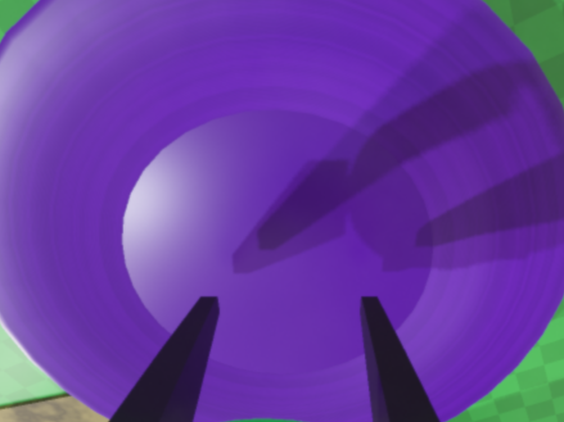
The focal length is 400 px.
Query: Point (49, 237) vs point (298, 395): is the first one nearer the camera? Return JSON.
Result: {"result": true}
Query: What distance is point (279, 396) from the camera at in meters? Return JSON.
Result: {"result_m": 0.213}
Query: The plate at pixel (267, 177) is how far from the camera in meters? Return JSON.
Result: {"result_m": 0.163}
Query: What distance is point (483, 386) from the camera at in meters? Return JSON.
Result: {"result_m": 0.183}
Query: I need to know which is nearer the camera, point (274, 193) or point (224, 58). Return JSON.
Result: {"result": "point (224, 58)"}
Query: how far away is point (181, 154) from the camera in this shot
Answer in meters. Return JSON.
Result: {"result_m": 0.161}
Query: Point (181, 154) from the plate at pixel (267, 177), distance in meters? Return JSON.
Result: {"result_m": 0.034}
